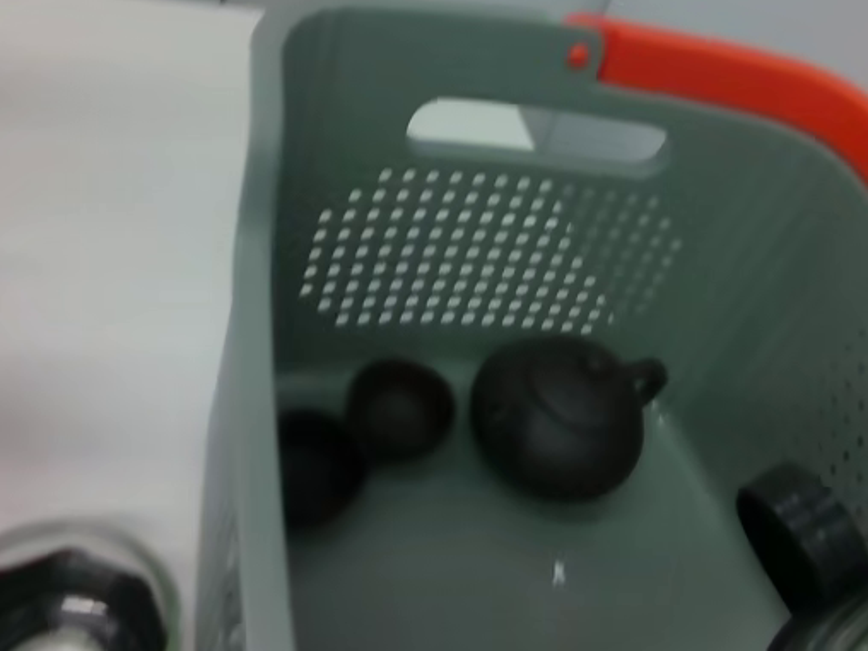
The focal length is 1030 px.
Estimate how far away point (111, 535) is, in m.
0.366
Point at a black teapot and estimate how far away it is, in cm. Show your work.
Pixel: (561, 414)
Endpoints: (472, 418), (641, 418)
Size in the image = 641 - 472 = 169 px
Real size ~ 7.6 cm
Depth = focal length * real size / size in the image = 1030 * 7.6 / 169 = 46.3 cm
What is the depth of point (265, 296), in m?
0.295
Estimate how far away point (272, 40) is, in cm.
32.3
